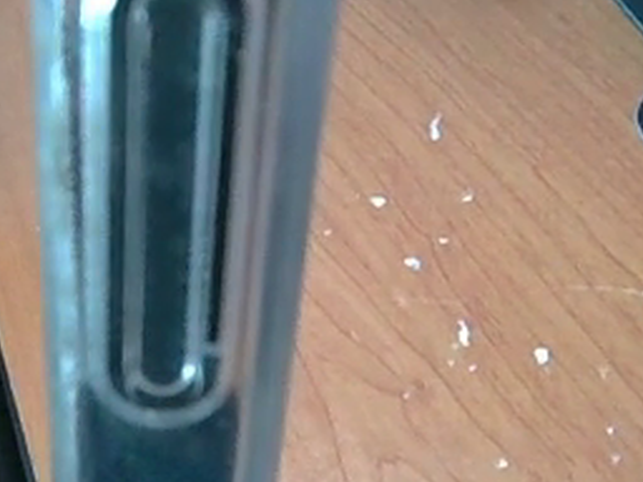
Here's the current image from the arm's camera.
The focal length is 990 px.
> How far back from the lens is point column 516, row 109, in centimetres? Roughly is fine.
Approximately 34 centimetres
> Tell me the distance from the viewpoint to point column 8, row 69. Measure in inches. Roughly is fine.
Approximately 21 inches
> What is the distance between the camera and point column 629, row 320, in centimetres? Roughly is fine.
Approximately 29 centimetres
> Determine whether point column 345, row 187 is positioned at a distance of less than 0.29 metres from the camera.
No
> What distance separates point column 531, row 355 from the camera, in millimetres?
Approximately 298 millimetres
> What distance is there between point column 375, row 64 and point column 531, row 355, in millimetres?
Approximately 139 millimetres
